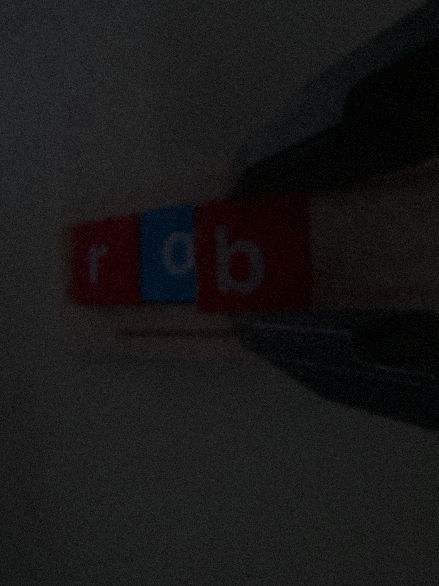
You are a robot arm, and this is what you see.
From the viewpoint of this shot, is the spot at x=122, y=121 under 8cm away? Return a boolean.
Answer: False
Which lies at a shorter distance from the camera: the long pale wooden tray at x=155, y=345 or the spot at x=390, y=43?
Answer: The spot at x=390, y=43
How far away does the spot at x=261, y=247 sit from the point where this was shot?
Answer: 9.4cm
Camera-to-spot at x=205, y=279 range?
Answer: 10.1cm
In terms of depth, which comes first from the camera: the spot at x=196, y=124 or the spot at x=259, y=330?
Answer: The spot at x=259, y=330
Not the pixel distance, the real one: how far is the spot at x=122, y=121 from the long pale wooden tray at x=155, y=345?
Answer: 8.9cm
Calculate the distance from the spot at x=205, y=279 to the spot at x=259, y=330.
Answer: 2.7cm
